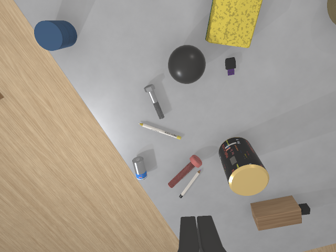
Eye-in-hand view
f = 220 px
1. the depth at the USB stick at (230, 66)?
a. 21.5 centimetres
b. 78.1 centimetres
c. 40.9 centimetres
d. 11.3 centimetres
c
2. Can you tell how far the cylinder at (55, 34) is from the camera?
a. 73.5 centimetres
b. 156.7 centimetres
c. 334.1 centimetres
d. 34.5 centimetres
d
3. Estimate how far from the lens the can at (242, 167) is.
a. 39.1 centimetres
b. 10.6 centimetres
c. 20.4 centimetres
a
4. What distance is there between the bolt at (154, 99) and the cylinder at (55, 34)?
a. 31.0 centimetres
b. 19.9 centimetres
b
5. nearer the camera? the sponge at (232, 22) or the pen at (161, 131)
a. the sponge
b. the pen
a
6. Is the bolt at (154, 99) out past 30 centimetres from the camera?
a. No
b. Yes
b
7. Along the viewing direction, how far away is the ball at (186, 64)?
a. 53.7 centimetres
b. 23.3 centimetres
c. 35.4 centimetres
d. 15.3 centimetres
c
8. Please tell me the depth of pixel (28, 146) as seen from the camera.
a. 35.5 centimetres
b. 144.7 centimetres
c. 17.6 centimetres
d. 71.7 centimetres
b
